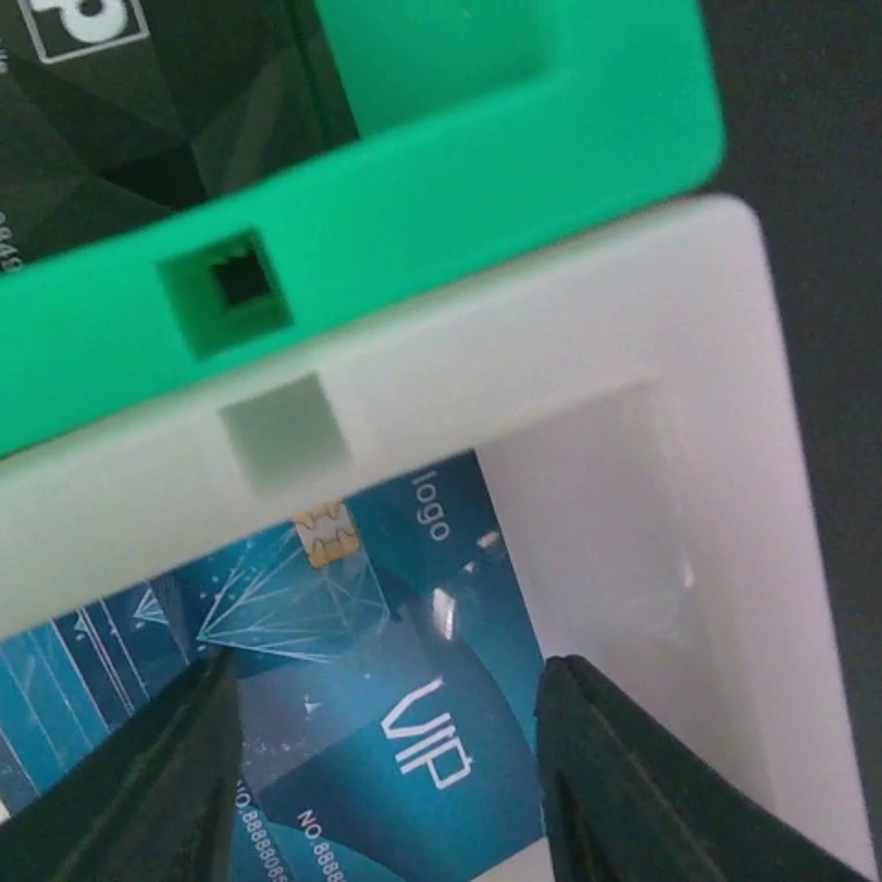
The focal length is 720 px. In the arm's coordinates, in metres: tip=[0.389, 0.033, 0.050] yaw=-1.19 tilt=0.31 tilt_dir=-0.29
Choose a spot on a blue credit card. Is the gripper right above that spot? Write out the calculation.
Blue credit card: at (370, 614)
Where the gripper would land: (362, 620)
Error right in the picture ≈ 0.002 m
Error up in the picture ≈ 0.001 m
Picture right, in the arm's axes = (cos(yaw), sin(yaw)) = (cos(-1.19), sin(-1.19)) = (0.372, -0.928)
Picture up, in the arm's axes = (-sin(yaw), cos(yaw)) = (0.928, 0.372)
Move = error right × picture right + error up × picture up = 0.002 × (0.372, -0.928) + 0.001 × (0.928, 0.372) = (0.002, -0.001) m
Goal = tip + move = (0.389, 0.033) + (0.002, -0.001) = (0.391, 0.032) m
Length of the move = √(0.002² + (-0.001)²) = 0.002 m
Lined up (within 0.02 m)? 0.002 < 0.02, so yes
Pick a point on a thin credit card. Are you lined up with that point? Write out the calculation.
Thin credit card: at (76, 120)
Where the gripper would land: (362, 620)
Error right in the picture ≈ -0.039 m
Error up in the picture ≈ 0.077 m
Picture right, in the arm's axes = (cos(yaw), sin(yaw)) = (cos(-1.19), sin(-1.19)) = (0.372, -0.928)
Picture up, in the arm's axes = (-sin(yaw), cos(yaw)) = (0.928, 0.372)
Move = error right × picture right + error up × picture up = -0.039 × (0.372, -0.928) + 0.077 × (0.928, 0.372) = (0.057, 0.065) m
Goal = tip + move = (0.389, 0.033) + (0.057, 0.065) = (0.446, 0.098) m
Length of the move = √(0.057² + 0.065²) = 0.086 m
Lined up (within 0.02 m)? 0.086 ≥ 0.02, so no
